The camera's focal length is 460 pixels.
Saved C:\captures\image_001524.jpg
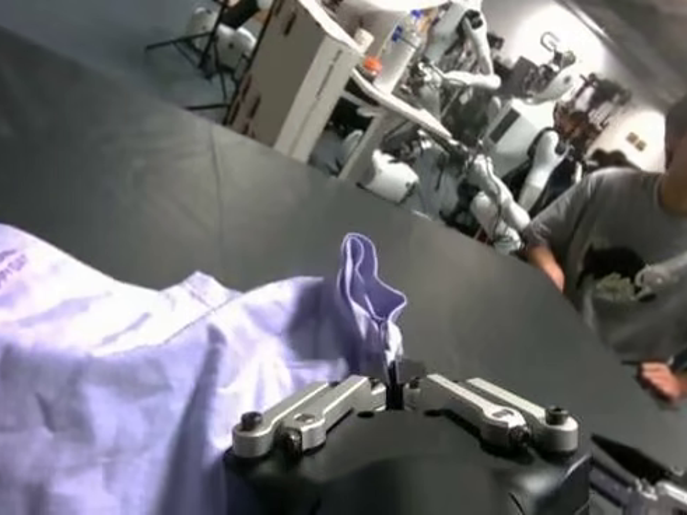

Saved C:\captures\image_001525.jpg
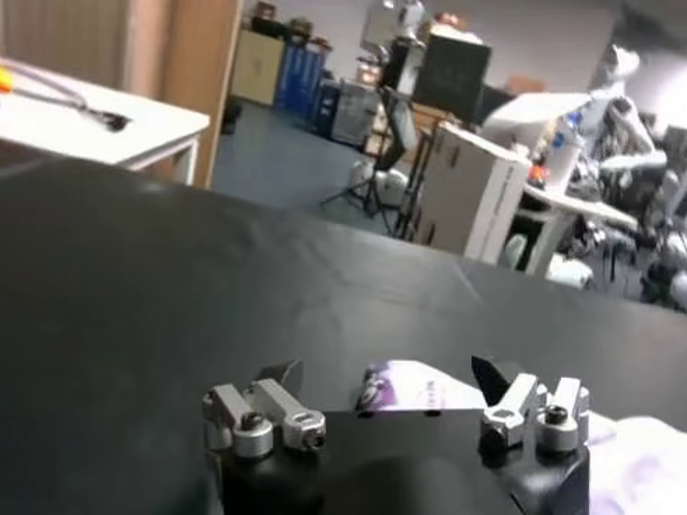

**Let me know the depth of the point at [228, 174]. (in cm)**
Its depth is about 362 centimeters.

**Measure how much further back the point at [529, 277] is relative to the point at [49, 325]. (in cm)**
Roughly 32 centimeters.

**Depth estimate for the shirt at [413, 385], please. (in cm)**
27 centimeters.

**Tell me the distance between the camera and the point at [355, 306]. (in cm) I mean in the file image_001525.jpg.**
I'd estimate 43 centimeters.

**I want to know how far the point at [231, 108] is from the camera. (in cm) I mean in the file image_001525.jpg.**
497 centimeters or so.

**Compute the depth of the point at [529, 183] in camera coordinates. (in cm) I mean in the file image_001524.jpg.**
The depth is 189 centimeters.

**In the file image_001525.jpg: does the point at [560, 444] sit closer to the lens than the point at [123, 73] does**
Yes.

